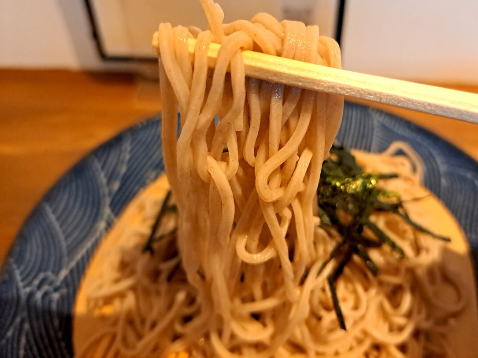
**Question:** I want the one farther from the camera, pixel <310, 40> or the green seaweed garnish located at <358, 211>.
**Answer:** green seaweed garnish located at <358, 211>

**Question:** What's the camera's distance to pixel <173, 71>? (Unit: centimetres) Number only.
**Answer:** 13.6

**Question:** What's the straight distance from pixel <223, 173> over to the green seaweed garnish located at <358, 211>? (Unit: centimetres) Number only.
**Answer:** 5.7

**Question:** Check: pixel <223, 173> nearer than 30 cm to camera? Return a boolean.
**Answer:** True

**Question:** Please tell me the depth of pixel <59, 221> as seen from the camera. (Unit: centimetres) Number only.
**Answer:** 20.5

